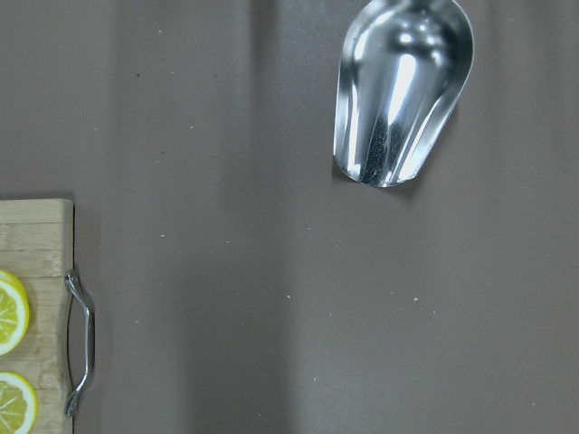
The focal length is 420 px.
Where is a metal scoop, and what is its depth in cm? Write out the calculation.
Pixel: (409, 50)
Opposite edges: (339, 86), (457, 97)
Span in the image = sqrt((457 - 339)**2 + (97 - 86)**2) = 119 px
Physical span ~ 9.1 cm
Distance = focal length * physical span / span in the image = 420 * 9.1 / 119 = 32.1 cm
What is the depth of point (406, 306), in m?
0.342
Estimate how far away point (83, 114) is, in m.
0.369
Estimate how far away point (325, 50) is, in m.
0.360
